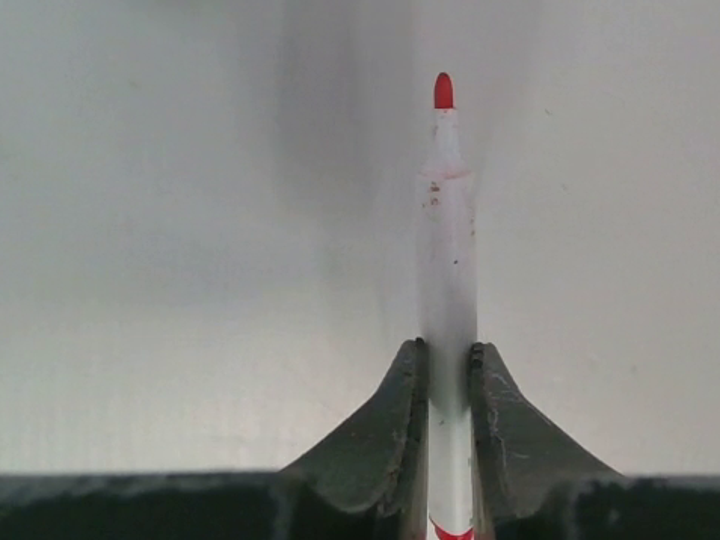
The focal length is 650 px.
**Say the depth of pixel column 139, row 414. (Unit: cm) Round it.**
17

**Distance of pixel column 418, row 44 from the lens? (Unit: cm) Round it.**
16

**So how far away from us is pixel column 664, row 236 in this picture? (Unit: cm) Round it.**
18

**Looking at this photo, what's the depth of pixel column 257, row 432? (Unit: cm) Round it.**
18

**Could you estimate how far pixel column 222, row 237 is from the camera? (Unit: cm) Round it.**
17

